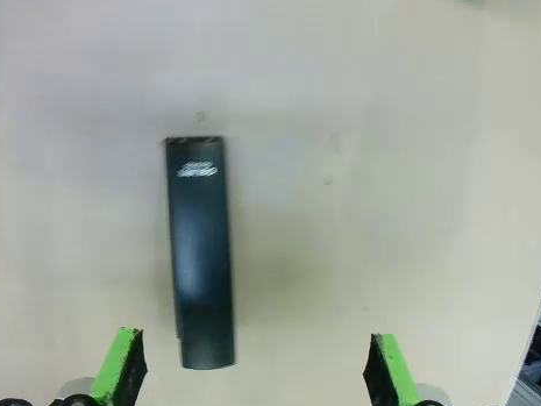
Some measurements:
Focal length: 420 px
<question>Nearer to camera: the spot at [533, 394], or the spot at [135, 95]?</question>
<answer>The spot at [135, 95].</answer>
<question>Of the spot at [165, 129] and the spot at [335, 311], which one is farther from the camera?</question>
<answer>The spot at [335, 311].</answer>
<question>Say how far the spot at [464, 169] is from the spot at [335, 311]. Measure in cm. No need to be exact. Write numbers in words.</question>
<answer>Thirteen centimetres.</answer>
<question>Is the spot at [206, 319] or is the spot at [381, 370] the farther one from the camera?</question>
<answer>The spot at [206, 319].</answer>
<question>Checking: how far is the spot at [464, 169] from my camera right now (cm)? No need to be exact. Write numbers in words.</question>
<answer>Twenty-six centimetres.</answer>
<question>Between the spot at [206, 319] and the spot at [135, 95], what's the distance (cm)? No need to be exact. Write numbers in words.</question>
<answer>Twelve centimetres.</answer>
